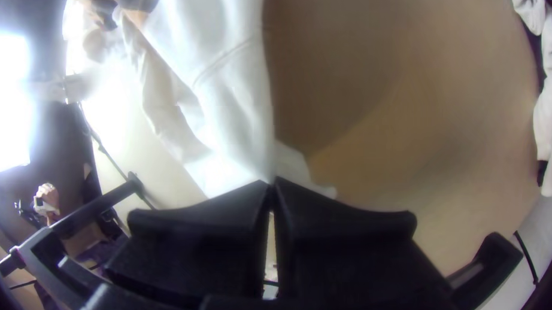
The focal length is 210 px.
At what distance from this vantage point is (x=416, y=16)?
0.360 feet

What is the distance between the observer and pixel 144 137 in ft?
0.920

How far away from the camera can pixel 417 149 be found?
0.505 ft

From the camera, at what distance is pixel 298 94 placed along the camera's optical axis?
6.86 inches

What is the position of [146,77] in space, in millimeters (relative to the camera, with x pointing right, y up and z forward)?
(-166, 94, 211)

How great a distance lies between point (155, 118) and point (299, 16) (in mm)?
206

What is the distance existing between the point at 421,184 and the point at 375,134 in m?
0.075

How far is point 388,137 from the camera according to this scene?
16.0 cm

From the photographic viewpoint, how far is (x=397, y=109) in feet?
0.486

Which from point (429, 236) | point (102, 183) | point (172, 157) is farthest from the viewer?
point (102, 183)

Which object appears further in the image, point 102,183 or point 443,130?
point 102,183

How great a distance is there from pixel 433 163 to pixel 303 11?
0.182 m

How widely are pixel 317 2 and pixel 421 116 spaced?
13.3cm

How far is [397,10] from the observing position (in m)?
0.115

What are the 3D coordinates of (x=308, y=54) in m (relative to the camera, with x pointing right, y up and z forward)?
(0.028, 0.084, 0.157)

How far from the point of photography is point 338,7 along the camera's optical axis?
13.1 cm

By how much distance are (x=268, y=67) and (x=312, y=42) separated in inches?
1.84

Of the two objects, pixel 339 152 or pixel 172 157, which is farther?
pixel 172 157

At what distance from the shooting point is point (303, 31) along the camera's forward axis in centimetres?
15.0

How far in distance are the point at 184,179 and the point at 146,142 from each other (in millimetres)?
93

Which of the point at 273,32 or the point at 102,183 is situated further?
the point at 102,183

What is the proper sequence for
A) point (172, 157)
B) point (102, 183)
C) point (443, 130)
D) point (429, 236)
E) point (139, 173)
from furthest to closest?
point (102, 183)
point (139, 173)
point (172, 157)
point (429, 236)
point (443, 130)

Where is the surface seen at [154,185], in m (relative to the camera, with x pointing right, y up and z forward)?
(-0.216, -0.060, 0.319)
